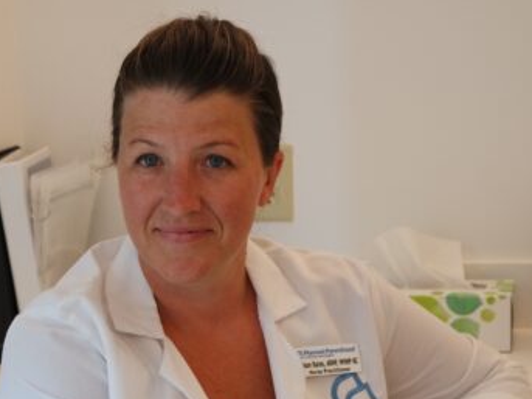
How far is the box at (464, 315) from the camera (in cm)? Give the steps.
Edges: (406, 291), (513, 291)
Physical size: about 15.9 cm
Apparent size = 513 - 406 = 107 px
Focal length: about 1500 px
Depth = focal length * physical size / apparent size = 1500 * 15.9 / 107 = 222.9 cm
